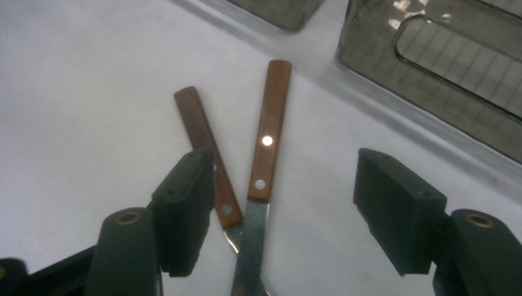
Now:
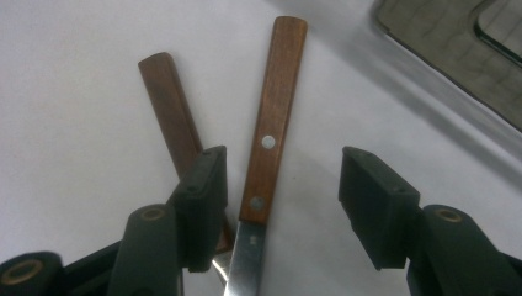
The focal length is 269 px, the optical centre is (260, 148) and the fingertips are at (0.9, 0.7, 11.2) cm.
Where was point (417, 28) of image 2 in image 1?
[369, 63]
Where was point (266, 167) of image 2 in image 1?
[266, 158]
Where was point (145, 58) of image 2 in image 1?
[178, 90]
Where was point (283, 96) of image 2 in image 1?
[277, 110]
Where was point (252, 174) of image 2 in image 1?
[256, 164]
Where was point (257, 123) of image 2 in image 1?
[259, 130]
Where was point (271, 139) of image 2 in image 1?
[269, 139]
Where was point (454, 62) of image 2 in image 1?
[397, 82]
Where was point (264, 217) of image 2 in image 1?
[267, 195]
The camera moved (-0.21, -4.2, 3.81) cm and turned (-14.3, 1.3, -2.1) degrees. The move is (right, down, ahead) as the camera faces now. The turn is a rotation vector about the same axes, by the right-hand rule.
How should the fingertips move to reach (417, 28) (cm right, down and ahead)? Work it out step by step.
Match in image 1: (369, 63)
Lens distortion: small
With the camera's turn undone = (369, 63) rotated by (14.3, -1.3, 2.1) degrees = (379, -13)
Shift in y = -13 - 28 = -41 px
Pixels from centre = -13 - 148 = -161 px
Depth = (focal length × move down - pixels from centre × move ahead) / shift = (269 × (-4.2) - (-161) × 3.81) / (-41) = (-1129.8 - (-613.41)) / (-41) = -516.39 / (-41) = 12.6 cm
Right of the camera = (x - centre x) × depth / focal length = (417 - 260) × 12.6 / 269 = 7.4 cm
Down from the camera = (y - centre y) × depth / focal length = (28 - 148) × 12.6 / 269 = -5.6 cm
From the fingertips = (right, down, depth) - fingertips = (7.4, -5.6, 12.6) - (0.9, 0.7, 11.2) = (6.5, -6.3, 1.4) cm
Between the fingers? no
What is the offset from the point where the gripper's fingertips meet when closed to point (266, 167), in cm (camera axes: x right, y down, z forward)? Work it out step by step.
Match in image 1: (266, 158)
Lens distortion: small
With the camera's turn undone = (266, 158) rotated by (14.3, -1.3, 2.1) degrees = (261, 90)
Shift in y = 90 - 167 = -77 px
Pixels from centre = 90 - 148 = -58 px
Depth = (focal length × move down - pixels from centre × move ahead) / shift = (269 × (-4.2) - (-58) × 3.81) / (-77) = (-1129.8 - (-220.98)) / (-77) = -908.82 / (-77) = 11.8 cm
Right of the camera = (x - centre x) × depth / focal length = (266 - 260) × 11.8 / 269 = 0.3 cm
Down from the camera = (y - centre y) × depth / focal length = (167 - 148) × 11.8 / 269 = 0.8 cm
From the fingertips = (right, down, depth) - fingertips = (0.3, 0.8, 11.8) - (0.9, 0.7, 11.2) = (-0.6, 0.1, 0.6) cm
Between the fingers? yes
